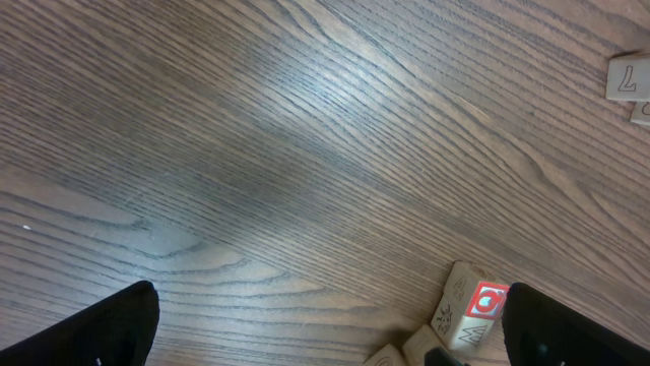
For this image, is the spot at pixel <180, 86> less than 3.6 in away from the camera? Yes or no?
no

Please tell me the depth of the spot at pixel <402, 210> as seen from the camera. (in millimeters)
Approximately 239 mm.

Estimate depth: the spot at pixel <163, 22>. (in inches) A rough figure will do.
The camera is 7 in from the spot at pixel <163, 22>.

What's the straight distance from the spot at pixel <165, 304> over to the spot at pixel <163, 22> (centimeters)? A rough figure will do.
18 cm

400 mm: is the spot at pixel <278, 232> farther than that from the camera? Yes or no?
no

